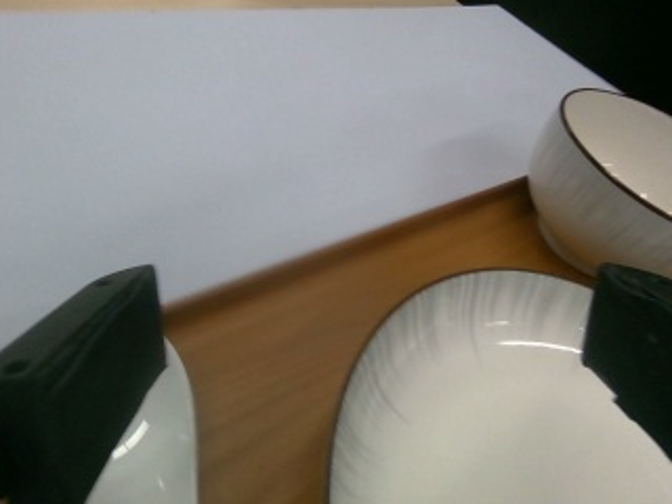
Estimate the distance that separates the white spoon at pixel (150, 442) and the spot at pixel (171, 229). approx 9.3 cm
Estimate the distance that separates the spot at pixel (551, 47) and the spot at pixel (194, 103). approx 41.2 cm
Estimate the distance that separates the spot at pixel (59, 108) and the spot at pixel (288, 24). approx 18.8 cm
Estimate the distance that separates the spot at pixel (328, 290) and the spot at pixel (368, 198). approx 7.2 cm
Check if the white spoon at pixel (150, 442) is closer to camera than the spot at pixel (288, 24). Yep.
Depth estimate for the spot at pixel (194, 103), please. About 24.6 cm.
